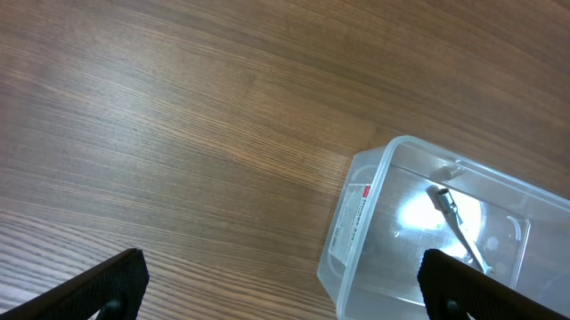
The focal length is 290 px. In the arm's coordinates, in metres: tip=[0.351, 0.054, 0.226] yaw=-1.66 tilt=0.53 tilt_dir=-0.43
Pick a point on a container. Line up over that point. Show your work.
Container: at (388, 225)
Going straight down, the gripper lands at: (244, 198)
Error right in the picture ≈ 0.183 m
Error up in the picture ≈ -0.036 m
Picture right, in the arm's axes = (cos(yaw), sin(yaw)) = (cos(-1.66), sin(-1.66)) = (-0.089, -0.996)
Picture up, in the arm's axes = (-sin(yaw), cos(yaw)) = (0.996, -0.089)
Move = error right × picture right + error up × picture up = 0.183 × (-0.089, -0.996) + (-0.036) × (0.996, -0.089) = (-0.052, -0.179) m
Target = tip + move = (0.351, 0.054) + (-0.052, -0.179) = (0.299, -0.125) m
Length of the move = √((-0.052)² + (-0.179)²) = 0.186 m
Lined up to begin with (within 0.02 m)? 0.186 ≥ 0.02, so no
